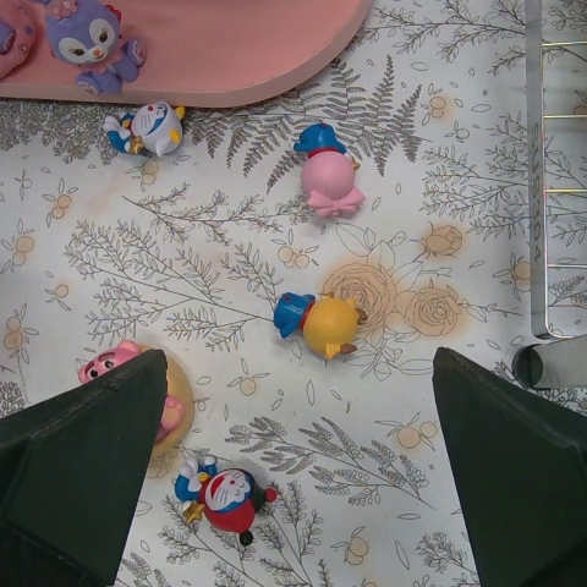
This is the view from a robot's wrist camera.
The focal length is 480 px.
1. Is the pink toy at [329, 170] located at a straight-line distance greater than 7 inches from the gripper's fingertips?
No
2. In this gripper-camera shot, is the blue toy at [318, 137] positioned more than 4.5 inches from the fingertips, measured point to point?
Yes
